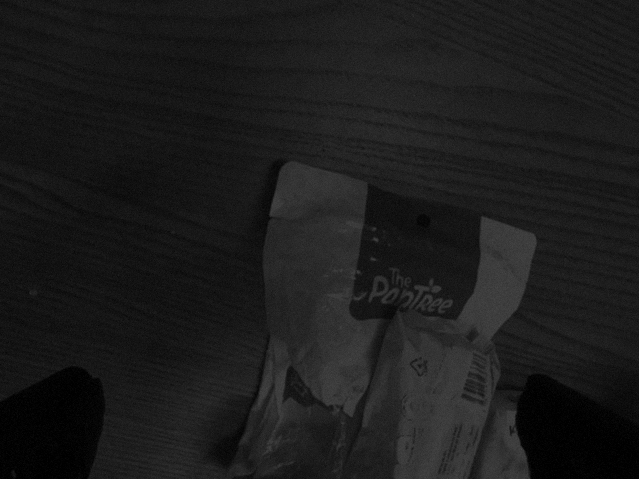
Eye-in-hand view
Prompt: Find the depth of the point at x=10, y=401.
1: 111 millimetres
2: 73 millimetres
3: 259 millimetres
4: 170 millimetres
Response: 2

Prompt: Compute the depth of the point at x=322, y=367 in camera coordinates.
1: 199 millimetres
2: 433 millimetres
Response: 1

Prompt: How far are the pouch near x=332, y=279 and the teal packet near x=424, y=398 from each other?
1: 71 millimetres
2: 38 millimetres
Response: 1

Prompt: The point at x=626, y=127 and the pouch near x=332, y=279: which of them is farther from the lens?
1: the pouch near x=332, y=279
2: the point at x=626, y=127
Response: 2

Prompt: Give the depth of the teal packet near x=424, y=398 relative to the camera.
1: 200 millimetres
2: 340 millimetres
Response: 1

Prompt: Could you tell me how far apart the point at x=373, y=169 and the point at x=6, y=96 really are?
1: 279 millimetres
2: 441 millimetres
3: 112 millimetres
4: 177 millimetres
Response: 4

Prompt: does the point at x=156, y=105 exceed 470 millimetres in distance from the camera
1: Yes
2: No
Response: 2

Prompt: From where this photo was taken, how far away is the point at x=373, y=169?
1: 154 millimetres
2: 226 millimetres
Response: 2

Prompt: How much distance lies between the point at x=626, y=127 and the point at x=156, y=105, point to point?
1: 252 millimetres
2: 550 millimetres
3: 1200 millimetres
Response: 1

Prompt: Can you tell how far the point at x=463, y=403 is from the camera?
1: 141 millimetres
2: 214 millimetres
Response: 2

